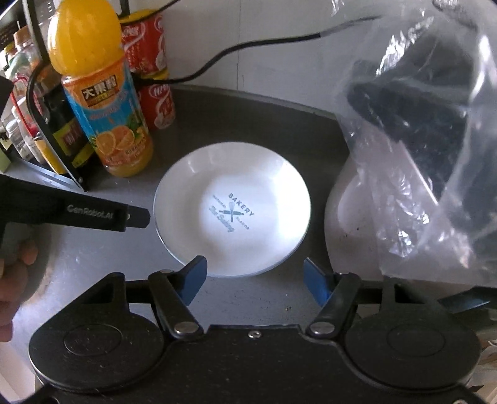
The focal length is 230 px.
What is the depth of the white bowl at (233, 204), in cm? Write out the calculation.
True size ≈ 17.8 cm
Opposite edges: (153, 209), (310, 209)
Size in the image = 310 - 153 = 157 px
Distance from the camera = focal length × true size / size in the image = 230 × 17.8 / 157 = 26.1 cm
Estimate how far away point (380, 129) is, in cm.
11.4
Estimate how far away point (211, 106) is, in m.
0.365
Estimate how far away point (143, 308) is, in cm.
19.4
